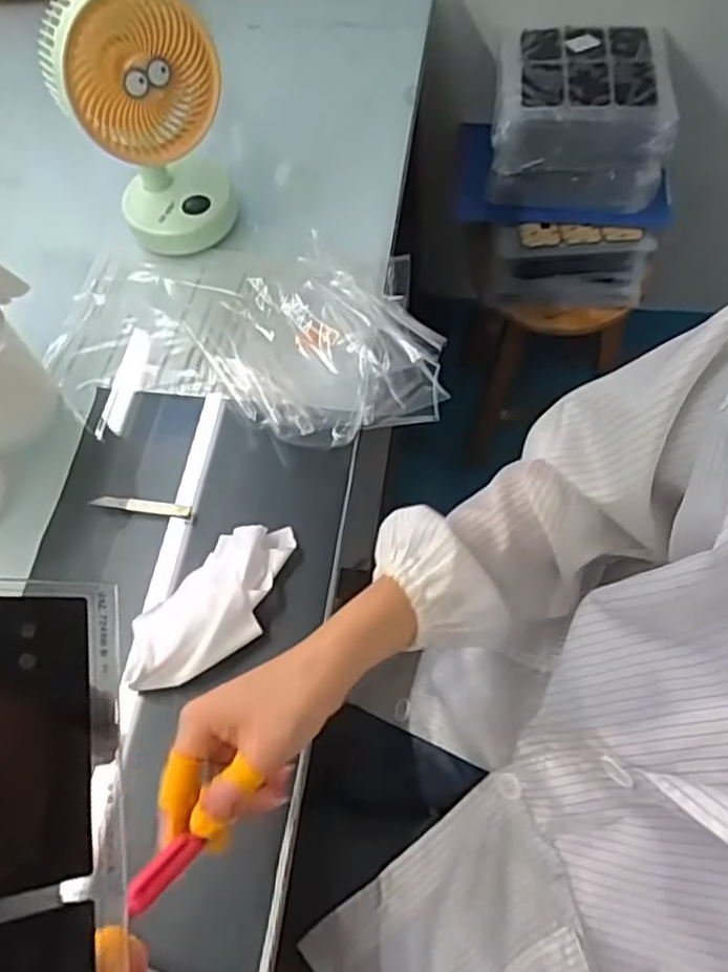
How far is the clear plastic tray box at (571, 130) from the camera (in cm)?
90.7
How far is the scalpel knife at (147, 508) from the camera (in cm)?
56.5
